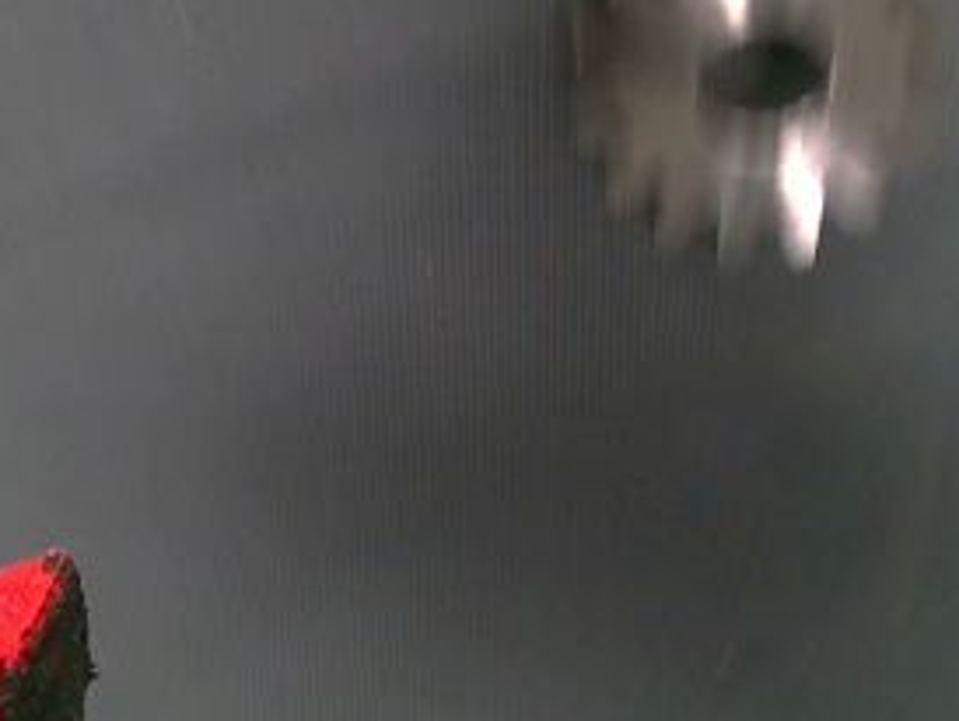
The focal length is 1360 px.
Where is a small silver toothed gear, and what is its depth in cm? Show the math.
Pixel: (708, 134)
Edges: (576, 37), (918, 68)
Size in pixels = √((918 − 576)² + (68 − 37)²) = 343 px
Real size ≈ 4.4 cm
Distance from the camera = focal length × real size / size in pixels = 1360 × 4.4 / 343 = 17.4 cm
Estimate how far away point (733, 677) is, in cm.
21.3
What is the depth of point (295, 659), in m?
0.21
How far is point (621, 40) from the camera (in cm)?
17.1
